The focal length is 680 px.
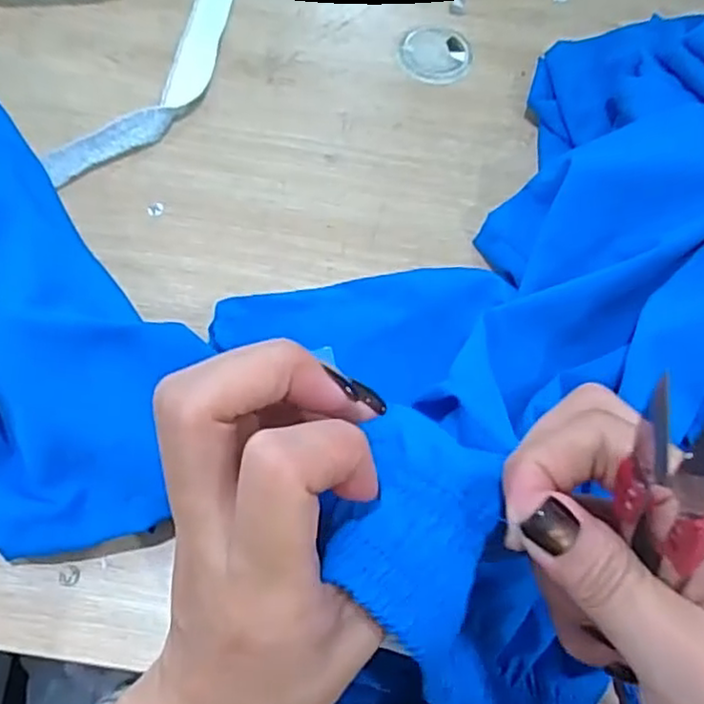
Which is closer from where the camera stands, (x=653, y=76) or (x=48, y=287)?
(x=48, y=287)

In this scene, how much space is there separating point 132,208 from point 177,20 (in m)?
0.20

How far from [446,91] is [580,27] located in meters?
0.14

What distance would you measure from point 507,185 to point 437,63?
0.442 feet

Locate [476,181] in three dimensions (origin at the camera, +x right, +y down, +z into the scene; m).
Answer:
(0.096, -0.131, 0.523)

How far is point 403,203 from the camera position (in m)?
0.51

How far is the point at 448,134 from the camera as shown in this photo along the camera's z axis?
543mm

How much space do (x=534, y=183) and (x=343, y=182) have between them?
142 millimetres

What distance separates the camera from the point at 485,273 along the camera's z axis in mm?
460

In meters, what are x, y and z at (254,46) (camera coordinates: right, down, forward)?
(-0.081, -0.254, 0.562)

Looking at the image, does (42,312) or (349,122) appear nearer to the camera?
(42,312)

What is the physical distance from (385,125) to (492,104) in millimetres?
93

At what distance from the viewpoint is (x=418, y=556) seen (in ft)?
0.61

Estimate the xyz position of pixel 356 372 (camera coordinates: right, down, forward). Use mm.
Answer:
(3, 14, 456)

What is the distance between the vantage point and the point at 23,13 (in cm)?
56.2

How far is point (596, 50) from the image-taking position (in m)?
0.53

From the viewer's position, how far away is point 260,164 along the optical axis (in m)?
0.52

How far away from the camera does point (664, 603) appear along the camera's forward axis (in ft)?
0.55

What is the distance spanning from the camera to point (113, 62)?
21.68 inches

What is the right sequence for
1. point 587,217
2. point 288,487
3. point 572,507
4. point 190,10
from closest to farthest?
point 288,487 < point 572,507 < point 587,217 < point 190,10

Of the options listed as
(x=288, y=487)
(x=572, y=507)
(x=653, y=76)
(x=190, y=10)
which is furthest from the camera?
(x=190, y=10)

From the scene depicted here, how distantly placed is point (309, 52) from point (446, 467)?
0.47 meters

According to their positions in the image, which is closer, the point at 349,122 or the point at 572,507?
the point at 572,507
